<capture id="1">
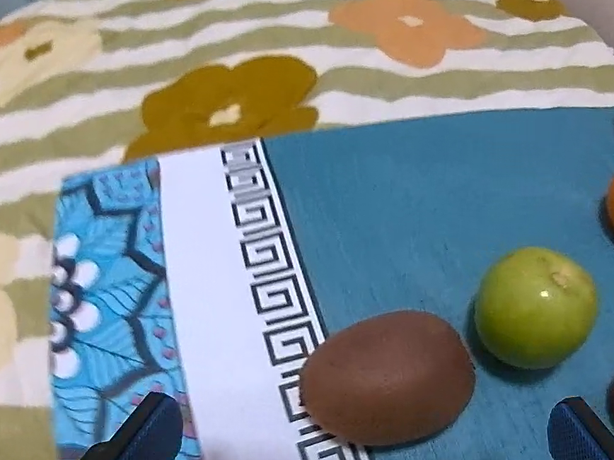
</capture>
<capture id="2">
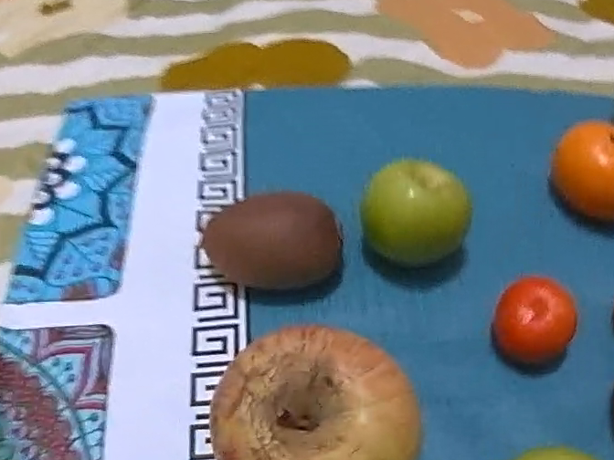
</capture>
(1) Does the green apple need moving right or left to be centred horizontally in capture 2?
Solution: left
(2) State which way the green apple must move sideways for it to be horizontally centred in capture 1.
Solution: left
